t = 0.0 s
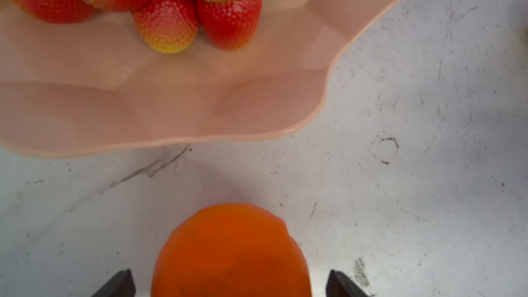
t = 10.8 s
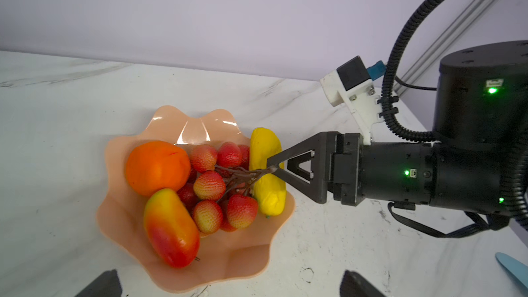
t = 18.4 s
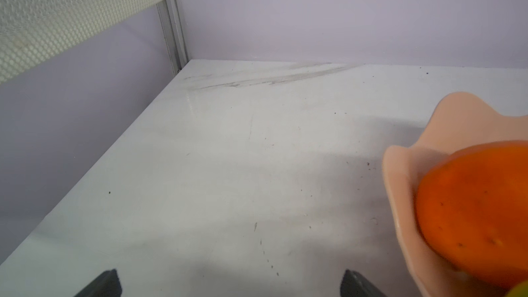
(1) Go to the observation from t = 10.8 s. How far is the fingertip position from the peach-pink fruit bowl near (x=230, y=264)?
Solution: Around 18.3 centimetres
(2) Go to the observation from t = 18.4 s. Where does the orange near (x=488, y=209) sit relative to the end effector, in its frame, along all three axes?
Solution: 12.6 centimetres right, 1.7 centimetres up, 2.4 centimetres forward
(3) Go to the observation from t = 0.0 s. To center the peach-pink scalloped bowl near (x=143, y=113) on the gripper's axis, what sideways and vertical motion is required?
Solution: 4.2 centimetres left, 5.7 centimetres up
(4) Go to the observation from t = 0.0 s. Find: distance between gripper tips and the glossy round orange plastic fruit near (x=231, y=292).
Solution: Around 1.6 centimetres
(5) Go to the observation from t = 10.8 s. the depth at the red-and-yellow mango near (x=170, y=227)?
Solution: Around 23.2 centimetres
